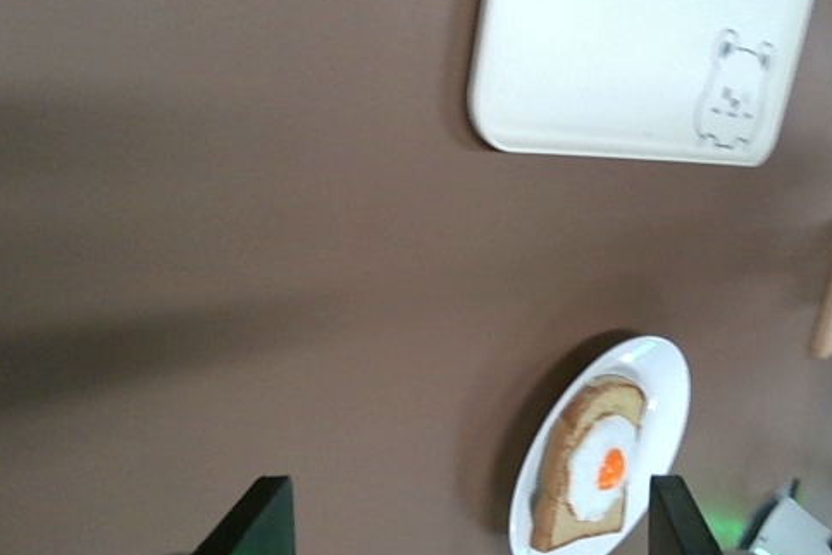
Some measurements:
Q: Which way should the egg slice at <602, 455> slide to reach the farther side edge of the photo, right or left?
A: Left
Q: Trimming one side off the image so that the white plate at <648, 361> is cut out, which side goes, the right or left?
A: Right
